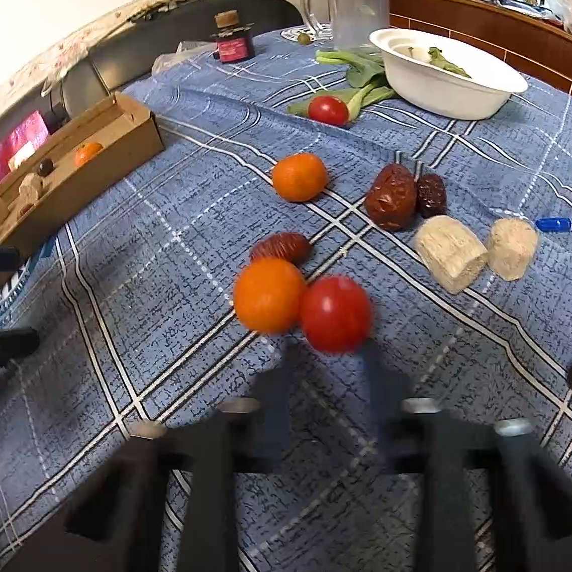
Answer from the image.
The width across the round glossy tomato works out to 2.9 centimeters.
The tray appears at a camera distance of 19.4 centimeters.
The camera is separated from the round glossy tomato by 11.2 centimeters.
